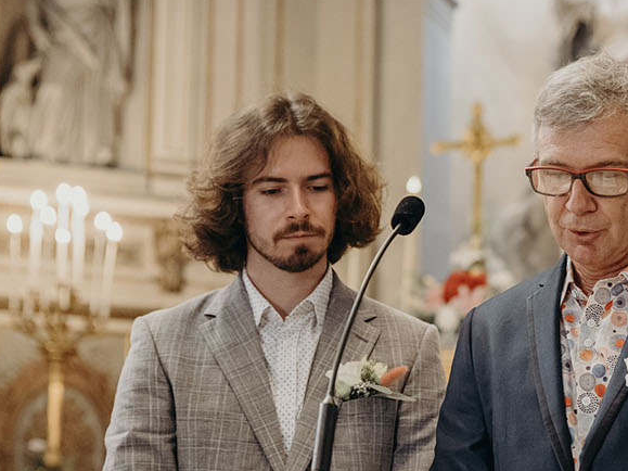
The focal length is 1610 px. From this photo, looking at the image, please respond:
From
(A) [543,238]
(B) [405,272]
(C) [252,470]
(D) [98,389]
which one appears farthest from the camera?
(A) [543,238]

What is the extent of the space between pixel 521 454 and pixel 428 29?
653 centimetres

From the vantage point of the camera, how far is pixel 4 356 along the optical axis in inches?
311

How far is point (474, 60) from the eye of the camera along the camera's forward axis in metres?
10.7

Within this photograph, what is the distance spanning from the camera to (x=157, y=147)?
27.4ft

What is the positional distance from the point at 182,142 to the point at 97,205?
0.56 meters

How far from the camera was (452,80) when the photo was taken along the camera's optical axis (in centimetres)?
1056

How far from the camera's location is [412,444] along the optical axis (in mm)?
2680

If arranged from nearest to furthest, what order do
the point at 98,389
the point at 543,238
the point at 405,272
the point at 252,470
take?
the point at 252,470
the point at 405,272
the point at 98,389
the point at 543,238

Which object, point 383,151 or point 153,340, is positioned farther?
point 383,151

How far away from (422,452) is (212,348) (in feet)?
1.27

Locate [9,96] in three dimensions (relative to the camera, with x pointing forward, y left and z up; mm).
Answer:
(8291, 1520, 695)

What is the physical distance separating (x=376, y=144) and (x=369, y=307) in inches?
226

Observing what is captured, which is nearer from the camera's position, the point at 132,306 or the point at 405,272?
the point at 405,272

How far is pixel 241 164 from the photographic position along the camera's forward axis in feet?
9.17

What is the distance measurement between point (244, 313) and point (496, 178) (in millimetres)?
7716

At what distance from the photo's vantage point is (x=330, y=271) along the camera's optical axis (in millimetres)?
2851

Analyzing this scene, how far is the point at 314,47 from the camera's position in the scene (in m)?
8.61

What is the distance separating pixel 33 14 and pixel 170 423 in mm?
6135

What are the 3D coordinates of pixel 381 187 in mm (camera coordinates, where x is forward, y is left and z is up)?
(3039, -126, 91)

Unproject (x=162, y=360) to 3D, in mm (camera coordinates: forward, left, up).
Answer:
(2670, 248, -206)

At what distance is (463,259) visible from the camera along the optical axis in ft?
21.5
